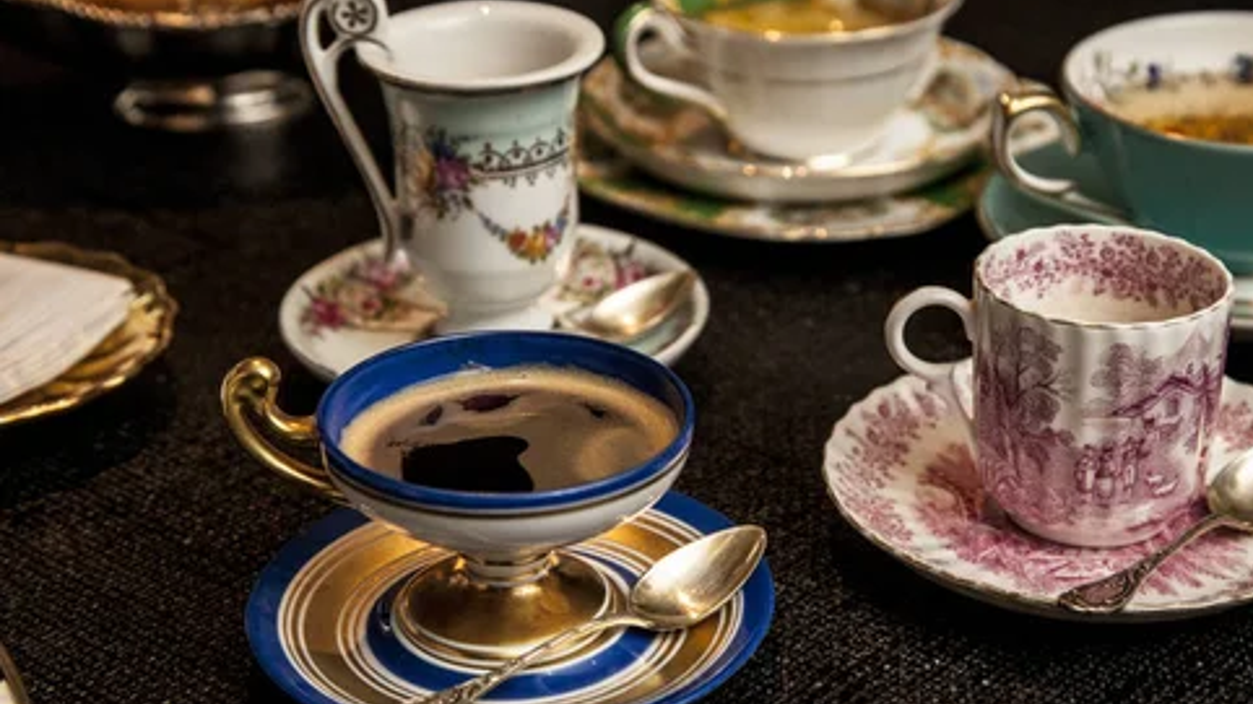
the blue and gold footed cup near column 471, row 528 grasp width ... 9 centimeters.
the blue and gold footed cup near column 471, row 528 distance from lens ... 62 centimeters.
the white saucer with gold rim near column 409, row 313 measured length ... 12 centimeters.
